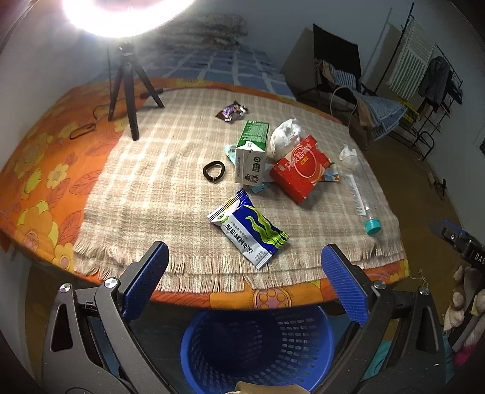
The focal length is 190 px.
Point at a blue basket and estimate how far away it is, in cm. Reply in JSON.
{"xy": [278, 346], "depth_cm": 35.2}
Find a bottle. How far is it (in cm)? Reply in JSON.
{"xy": [366, 204], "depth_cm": 36.6}
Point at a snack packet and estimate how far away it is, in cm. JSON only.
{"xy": [256, 238], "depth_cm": 25.0}
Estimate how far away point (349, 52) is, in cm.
119.0
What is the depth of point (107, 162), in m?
0.28
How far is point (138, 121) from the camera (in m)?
0.36
